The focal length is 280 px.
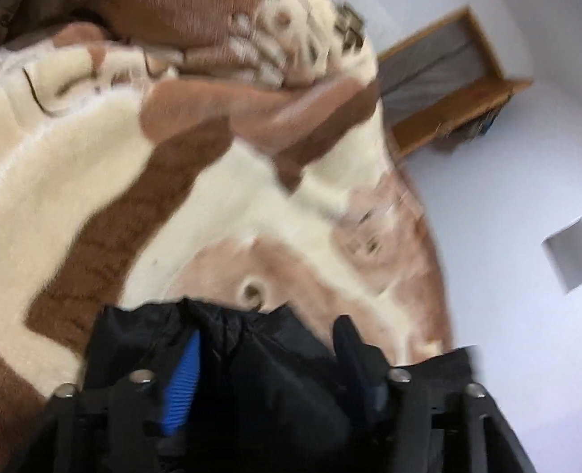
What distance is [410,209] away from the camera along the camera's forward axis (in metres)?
0.976

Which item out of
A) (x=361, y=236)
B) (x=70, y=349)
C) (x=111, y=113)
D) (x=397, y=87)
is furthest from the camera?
(x=397, y=87)

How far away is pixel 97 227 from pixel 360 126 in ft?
1.577

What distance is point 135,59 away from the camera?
0.248 meters

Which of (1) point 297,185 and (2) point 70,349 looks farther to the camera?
(1) point 297,185

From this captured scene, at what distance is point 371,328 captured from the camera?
0.448 m

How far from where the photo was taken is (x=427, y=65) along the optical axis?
216.1cm

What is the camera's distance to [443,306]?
782 mm

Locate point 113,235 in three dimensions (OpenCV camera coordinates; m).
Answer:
(-0.149, -0.002, 0.197)

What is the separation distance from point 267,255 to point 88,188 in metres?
0.216

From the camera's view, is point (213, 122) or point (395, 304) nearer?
point (213, 122)

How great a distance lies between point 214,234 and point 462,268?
170.1 centimetres

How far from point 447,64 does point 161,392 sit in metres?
3.212

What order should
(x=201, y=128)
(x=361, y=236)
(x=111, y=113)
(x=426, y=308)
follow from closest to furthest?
(x=111, y=113), (x=201, y=128), (x=361, y=236), (x=426, y=308)

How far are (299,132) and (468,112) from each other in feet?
6.560

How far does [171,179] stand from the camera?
0.264 meters

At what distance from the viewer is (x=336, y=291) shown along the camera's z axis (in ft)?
1.359

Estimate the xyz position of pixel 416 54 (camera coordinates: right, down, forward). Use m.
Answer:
(1.296, -1.814, 2.089)

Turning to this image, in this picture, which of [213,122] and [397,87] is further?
[397,87]

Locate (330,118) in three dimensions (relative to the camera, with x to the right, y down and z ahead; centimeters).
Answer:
(7.4, -21.5, 46.4)

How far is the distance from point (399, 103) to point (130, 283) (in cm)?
309.3

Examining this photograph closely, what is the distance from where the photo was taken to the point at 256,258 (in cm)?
31.4

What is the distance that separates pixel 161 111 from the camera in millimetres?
270
